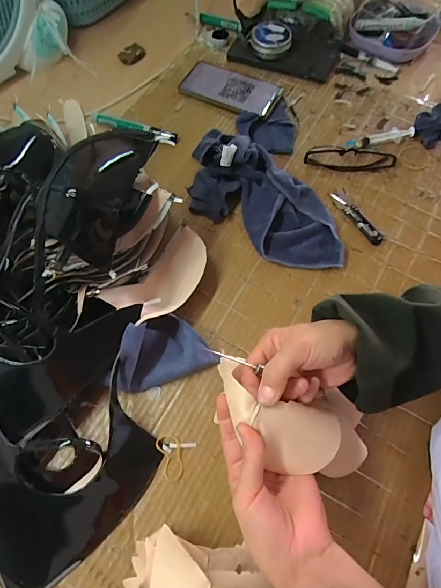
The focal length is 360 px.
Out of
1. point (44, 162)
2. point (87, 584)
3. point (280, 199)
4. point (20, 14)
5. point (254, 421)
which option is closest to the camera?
point (254, 421)

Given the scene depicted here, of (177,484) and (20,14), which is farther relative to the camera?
(20,14)

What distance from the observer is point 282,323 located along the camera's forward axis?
456 mm

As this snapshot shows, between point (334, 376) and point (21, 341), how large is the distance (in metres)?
0.32

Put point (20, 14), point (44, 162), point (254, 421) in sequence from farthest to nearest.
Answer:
point (20, 14) → point (44, 162) → point (254, 421)

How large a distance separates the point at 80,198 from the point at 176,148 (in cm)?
27.8

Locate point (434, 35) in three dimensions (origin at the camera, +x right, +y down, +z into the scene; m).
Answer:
(0.375, -0.453, 0.634)

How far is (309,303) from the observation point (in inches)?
18.13

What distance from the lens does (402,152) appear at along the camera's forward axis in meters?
0.56

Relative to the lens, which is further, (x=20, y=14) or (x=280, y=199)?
(x=20, y=14)

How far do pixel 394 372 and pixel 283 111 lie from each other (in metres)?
0.47

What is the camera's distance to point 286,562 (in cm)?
25.7

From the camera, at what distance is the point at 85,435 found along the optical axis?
40.5 centimetres

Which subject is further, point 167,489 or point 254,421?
point 167,489

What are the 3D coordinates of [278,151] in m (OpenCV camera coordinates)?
(0.090, -0.219, 0.557)

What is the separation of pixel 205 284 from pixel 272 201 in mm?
148

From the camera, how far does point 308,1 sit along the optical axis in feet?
2.02

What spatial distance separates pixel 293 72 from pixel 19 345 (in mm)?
593

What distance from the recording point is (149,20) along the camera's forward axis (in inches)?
27.71

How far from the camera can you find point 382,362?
0.980 feet

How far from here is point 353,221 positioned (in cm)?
50.5

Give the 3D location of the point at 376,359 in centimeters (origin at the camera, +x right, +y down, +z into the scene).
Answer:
(12.9, 5.4, 29.9)

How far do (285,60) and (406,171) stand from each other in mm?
291
